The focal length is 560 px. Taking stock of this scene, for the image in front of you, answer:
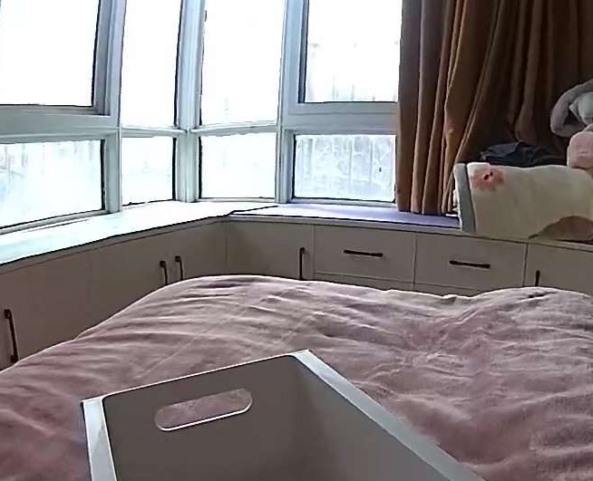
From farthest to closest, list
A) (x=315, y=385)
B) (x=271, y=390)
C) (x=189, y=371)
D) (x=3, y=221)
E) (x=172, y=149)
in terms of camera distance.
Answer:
(x=172, y=149), (x=3, y=221), (x=189, y=371), (x=271, y=390), (x=315, y=385)

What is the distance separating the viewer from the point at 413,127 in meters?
2.229

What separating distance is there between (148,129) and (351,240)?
4.079 ft

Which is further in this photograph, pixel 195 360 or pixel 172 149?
pixel 172 149

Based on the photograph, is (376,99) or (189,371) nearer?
(189,371)

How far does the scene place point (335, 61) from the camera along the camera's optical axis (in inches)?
98.30

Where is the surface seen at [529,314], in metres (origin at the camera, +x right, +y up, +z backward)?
(0.307, -0.090, -0.690)

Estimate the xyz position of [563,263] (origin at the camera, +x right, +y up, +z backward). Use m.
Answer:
(0.820, -0.041, -1.594)

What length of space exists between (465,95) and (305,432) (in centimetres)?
188.0

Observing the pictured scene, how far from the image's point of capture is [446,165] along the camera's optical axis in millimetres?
2119

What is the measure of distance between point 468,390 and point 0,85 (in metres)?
1.963

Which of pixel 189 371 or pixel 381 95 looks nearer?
pixel 189 371

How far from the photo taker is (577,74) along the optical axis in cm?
198.3

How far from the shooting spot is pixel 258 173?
2732 millimetres

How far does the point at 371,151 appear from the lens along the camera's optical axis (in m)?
2.492

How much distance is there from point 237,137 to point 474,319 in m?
2.202

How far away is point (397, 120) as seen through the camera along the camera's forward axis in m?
2.264

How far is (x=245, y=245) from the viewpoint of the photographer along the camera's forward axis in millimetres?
2042

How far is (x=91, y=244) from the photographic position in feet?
4.725

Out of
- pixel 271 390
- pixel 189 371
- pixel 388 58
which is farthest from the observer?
pixel 388 58

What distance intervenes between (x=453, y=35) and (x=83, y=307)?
1657 millimetres

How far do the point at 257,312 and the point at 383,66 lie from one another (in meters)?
1.859

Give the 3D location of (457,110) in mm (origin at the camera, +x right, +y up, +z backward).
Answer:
(592, 523, -2052)
